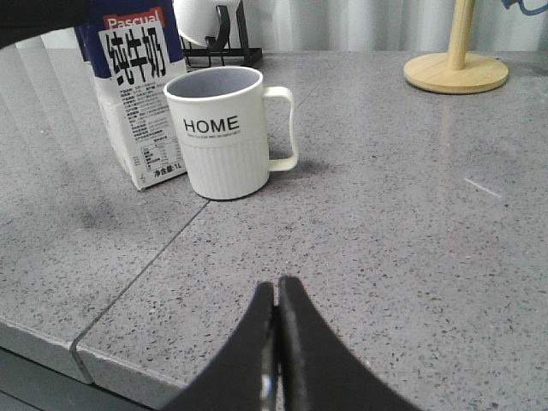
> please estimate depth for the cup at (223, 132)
33.7 cm
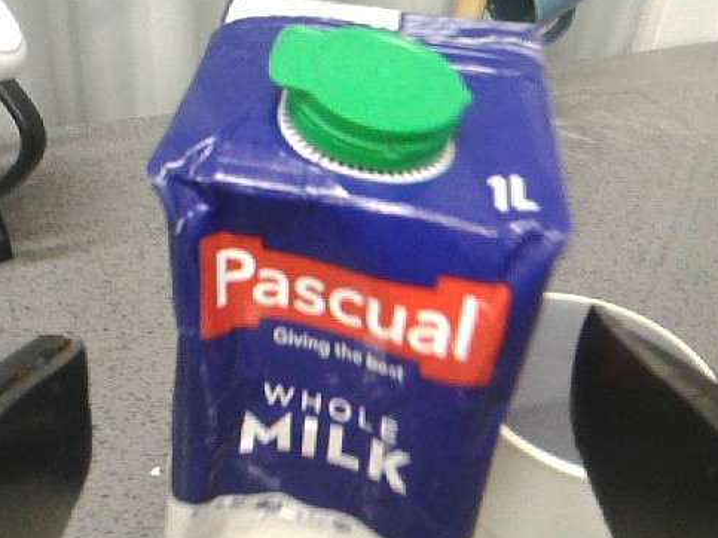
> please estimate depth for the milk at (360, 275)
11.8 cm
